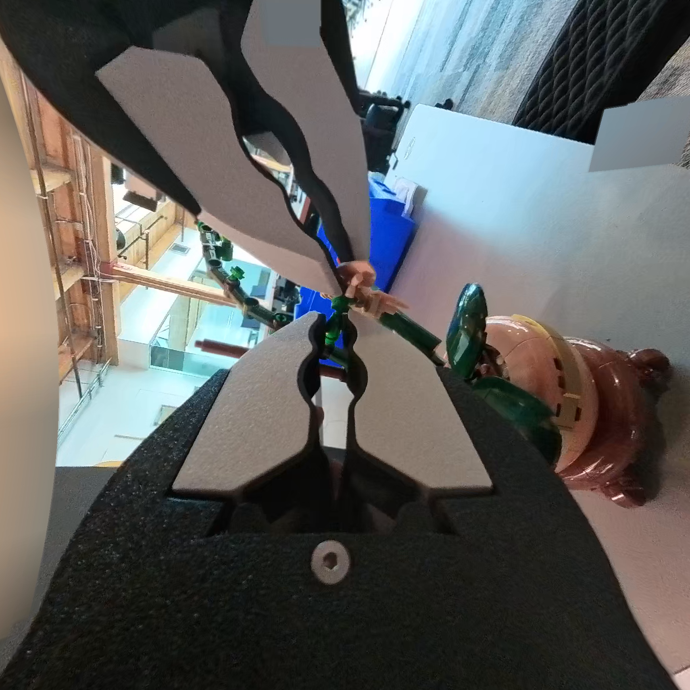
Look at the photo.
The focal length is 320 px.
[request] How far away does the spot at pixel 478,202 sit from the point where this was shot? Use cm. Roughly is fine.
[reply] The spot at pixel 478,202 sits about 33 cm away.
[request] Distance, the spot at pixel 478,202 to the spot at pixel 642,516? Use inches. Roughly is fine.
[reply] It comes to 11 in.
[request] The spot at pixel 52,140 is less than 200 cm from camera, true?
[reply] Nope.
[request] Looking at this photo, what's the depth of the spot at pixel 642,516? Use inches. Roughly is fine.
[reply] That's 6 in.
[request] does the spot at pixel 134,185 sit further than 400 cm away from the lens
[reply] Nope.
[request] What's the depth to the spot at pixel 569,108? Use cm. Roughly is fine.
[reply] About 29 cm.
